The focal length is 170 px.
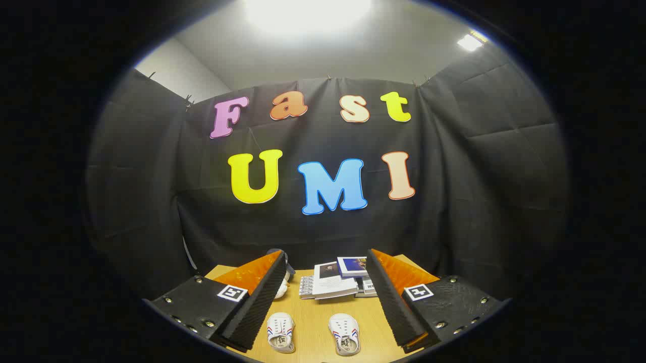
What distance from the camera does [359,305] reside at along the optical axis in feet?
1.537

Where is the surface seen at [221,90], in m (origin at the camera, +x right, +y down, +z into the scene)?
(-1.430, -1.503, 1.478)

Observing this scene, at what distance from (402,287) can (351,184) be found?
78.7cm

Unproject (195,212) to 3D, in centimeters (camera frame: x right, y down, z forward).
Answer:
(-88.9, 18.6, 83.3)

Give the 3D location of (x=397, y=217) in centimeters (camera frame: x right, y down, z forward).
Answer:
(38.2, 18.7, 85.2)

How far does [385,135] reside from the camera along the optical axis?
2.864 ft

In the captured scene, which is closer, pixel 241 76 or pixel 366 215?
pixel 366 215

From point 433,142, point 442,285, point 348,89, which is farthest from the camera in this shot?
point 348,89

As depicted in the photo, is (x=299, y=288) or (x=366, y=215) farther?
(x=366, y=215)

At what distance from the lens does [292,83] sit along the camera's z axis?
90.0cm

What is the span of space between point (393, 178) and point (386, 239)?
392 millimetres

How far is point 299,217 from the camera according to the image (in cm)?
84.5

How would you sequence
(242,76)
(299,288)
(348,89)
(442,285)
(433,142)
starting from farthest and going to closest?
(242,76) > (348,89) > (433,142) > (299,288) > (442,285)

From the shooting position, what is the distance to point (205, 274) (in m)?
0.808

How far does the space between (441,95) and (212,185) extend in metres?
1.540

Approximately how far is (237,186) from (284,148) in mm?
368

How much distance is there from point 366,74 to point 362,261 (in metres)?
1.944

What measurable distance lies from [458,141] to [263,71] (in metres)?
2.278

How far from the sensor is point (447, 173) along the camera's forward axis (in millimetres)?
725

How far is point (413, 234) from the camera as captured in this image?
850 millimetres

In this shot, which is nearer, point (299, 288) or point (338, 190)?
point (299, 288)

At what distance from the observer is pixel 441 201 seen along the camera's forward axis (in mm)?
757

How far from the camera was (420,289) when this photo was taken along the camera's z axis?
0.066m
